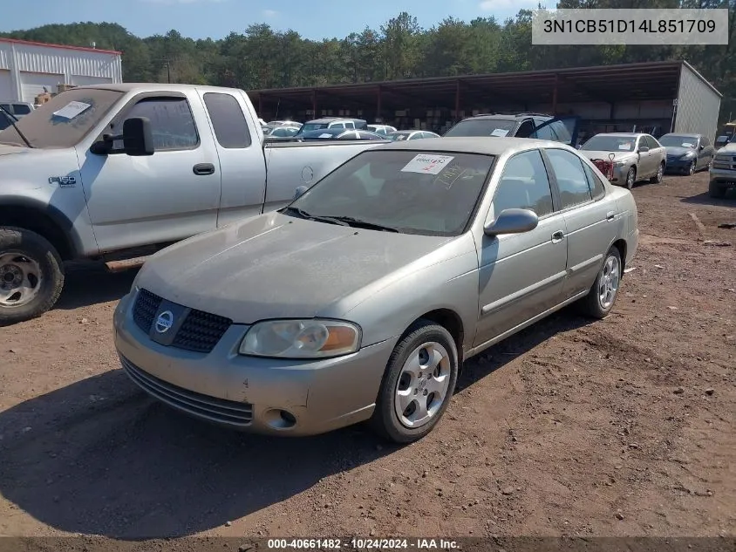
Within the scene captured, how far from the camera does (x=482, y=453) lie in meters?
3.39

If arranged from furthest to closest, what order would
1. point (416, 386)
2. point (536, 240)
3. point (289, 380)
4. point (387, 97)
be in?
point (387, 97) → point (536, 240) → point (416, 386) → point (289, 380)

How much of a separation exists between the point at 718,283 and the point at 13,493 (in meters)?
7.10

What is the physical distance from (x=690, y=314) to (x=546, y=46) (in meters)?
70.6

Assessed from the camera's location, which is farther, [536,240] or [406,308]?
[536,240]

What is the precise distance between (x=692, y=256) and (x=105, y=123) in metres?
7.61

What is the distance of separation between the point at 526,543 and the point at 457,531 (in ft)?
1.00

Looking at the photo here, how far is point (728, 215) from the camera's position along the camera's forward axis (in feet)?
40.2

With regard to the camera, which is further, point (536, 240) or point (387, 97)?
point (387, 97)

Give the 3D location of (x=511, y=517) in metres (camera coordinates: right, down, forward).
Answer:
(0.68, 1.14, 2.86)

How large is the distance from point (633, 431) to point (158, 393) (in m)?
2.76

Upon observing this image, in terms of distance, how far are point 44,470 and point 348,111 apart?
42.7 metres

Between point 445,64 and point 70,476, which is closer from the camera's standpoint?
point 70,476

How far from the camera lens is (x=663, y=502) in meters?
2.98

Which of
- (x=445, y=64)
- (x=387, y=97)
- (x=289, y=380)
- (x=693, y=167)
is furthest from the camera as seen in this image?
(x=445, y=64)

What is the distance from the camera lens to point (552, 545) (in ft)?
8.81

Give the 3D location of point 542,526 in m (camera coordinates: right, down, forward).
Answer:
(0.81, 1.16, 2.80)

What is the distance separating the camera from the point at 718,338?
17.0 feet

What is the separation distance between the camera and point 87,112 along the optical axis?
18.6 ft

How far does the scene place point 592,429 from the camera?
3671mm

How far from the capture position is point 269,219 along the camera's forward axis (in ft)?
14.4

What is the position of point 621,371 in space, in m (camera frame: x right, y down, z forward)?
(1.88, 0.71, 4.50)

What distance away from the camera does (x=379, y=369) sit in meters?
3.06
